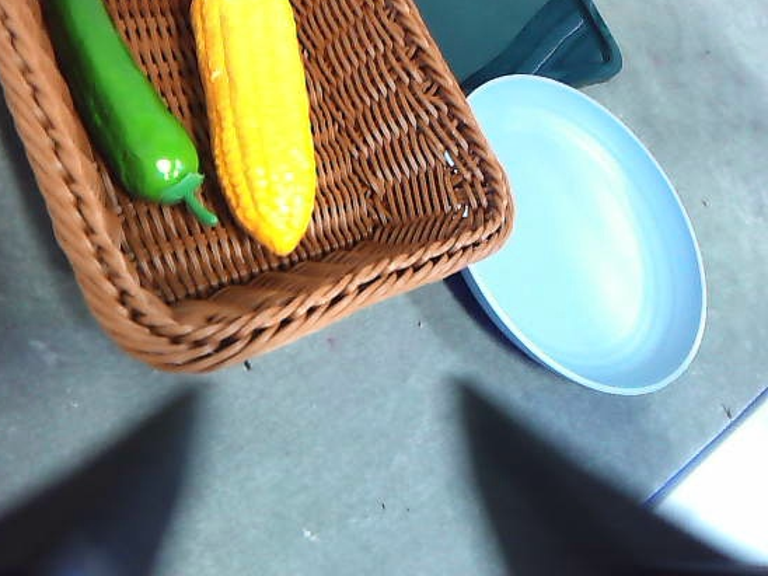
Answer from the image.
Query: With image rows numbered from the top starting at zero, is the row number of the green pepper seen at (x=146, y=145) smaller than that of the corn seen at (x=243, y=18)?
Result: no
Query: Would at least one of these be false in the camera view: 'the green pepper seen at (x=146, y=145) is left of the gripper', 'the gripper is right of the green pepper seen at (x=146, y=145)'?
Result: no
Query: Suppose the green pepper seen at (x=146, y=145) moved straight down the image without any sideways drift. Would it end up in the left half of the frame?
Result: yes
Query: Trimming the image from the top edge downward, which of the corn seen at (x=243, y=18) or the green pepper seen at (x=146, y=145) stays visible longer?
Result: the green pepper
